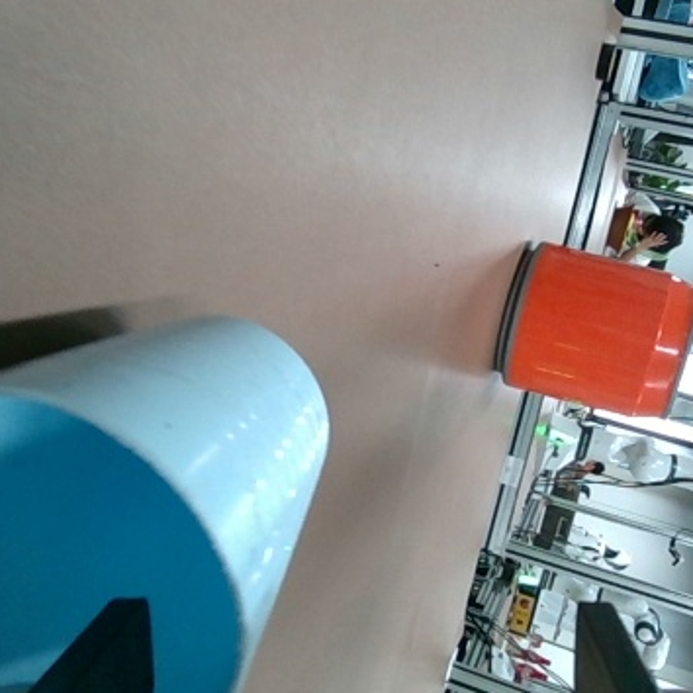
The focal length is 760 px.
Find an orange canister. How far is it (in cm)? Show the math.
Pixel: (598, 329)
Opposite edges: (579, 401), (615, 261)
Span in the image = √((615 − 579)² + (401 − 261)²) = 145 px
True span ≈ 16.3 cm
Distance = focal length × true span ÷ span in the image = 760 × 16.3 ÷ 145 = 85.4 cm
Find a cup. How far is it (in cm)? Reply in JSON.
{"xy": [2, 455], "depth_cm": 16.4}
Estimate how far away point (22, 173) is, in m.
0.153
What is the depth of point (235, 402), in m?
0.162
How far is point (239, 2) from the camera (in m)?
0.211
